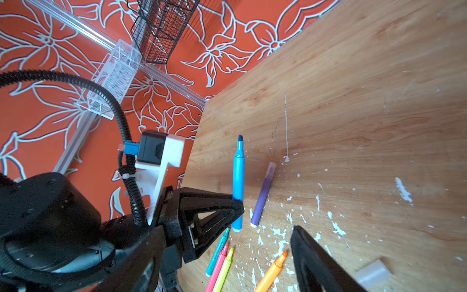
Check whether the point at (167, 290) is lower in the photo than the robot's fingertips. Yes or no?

Yes.

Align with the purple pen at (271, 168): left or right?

right

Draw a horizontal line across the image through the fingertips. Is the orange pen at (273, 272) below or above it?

The orange pen at (273, 272) appears below the fingertips in the image.

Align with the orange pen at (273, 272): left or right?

right

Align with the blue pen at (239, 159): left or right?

right

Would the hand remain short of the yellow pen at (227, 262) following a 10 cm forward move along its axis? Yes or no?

yes

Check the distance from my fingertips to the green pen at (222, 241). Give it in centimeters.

roughly 34.8 cm

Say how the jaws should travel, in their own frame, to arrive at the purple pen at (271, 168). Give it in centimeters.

It's 9.9 cm right, 12.5 cm down and 23.4 cm forward in the gripper's frame.

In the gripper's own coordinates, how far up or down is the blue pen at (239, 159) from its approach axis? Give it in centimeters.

The up/down offset of the blue pen at (239, 159) from the tool axis, in the gripper frame, is 2.5 cm down.

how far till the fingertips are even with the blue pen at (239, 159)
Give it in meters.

0.113 m or so.

